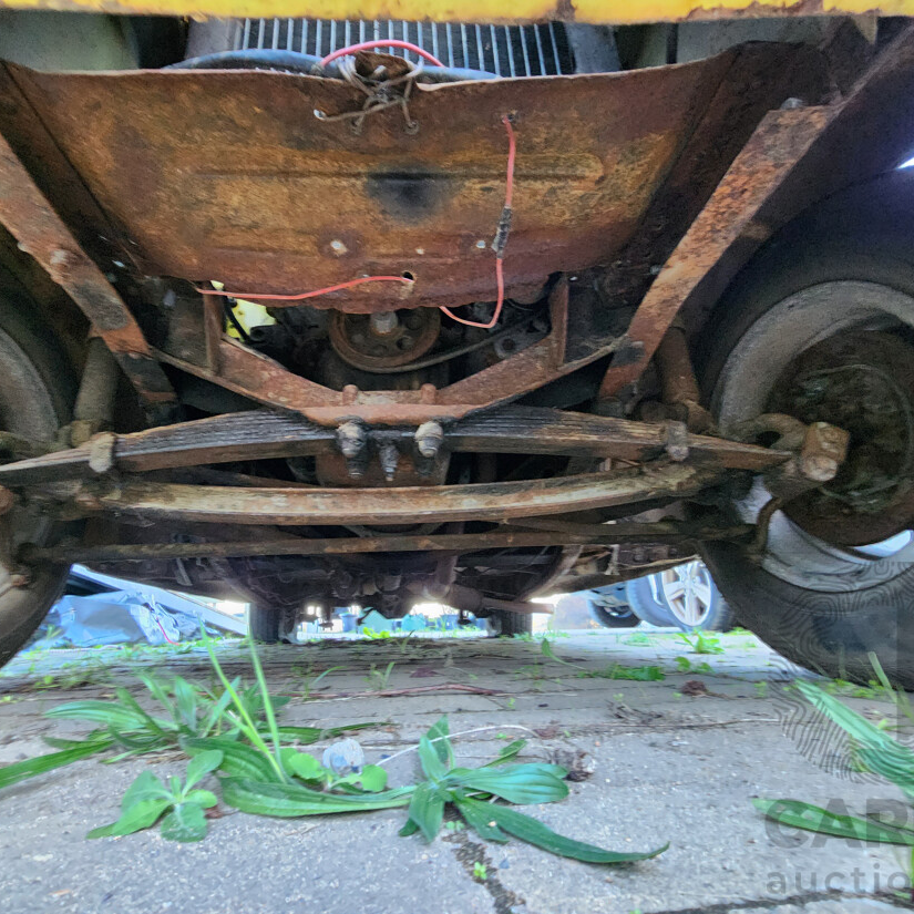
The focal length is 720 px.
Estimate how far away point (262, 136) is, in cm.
64.7
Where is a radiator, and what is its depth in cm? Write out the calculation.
Pixel: (428, 36)
Endpoints: (238, 30), (570, 52)
Size in the image = √((570 - 238)² + (52 - 30)²) = 333 px
Real size ≈ 36.6 cm
Distance = focal length × real size / size in the image = 720 × 36.6 / 333 = 79.1 cm
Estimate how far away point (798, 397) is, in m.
0.983
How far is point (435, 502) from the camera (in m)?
0.917
